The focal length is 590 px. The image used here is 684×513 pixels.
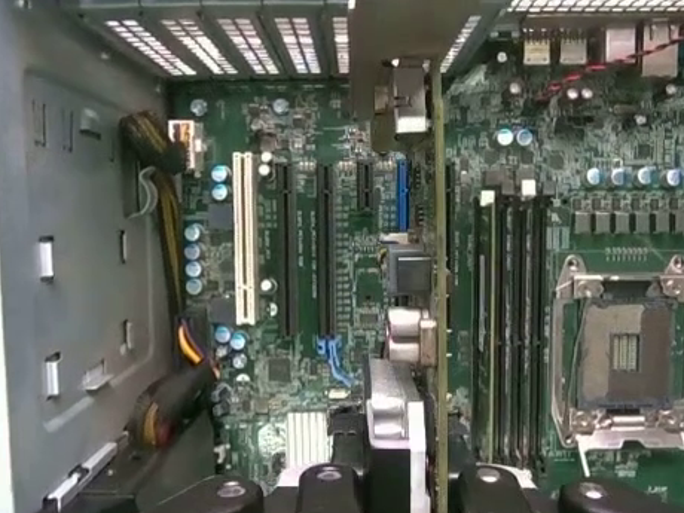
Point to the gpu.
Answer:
(439, 262)

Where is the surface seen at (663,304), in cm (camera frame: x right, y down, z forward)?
(16.9, 2.5, 30.0)

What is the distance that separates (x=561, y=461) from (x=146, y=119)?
267 millimetres

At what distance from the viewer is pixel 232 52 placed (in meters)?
0.251

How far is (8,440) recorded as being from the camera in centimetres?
16.8

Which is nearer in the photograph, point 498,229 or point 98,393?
point 98,393

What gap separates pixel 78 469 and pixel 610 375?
25.4 centimetres

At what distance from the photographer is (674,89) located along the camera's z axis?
0.285 metres

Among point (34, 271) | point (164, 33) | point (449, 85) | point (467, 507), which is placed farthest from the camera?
point (449, 85)

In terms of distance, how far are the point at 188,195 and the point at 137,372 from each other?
9.4cm

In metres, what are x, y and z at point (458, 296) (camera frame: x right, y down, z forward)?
(0.061, 0.021, 0.305)

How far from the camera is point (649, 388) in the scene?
30.4cm

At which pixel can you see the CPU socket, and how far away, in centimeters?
(623, 351), 30.4 centimeters

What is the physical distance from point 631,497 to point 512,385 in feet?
0.697

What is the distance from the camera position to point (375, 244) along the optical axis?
0.305 metres

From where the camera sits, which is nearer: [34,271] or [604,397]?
[34,271]

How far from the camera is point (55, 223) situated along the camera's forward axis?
0.196 meters

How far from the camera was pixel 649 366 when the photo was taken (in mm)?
303

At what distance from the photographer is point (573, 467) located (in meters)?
0.309
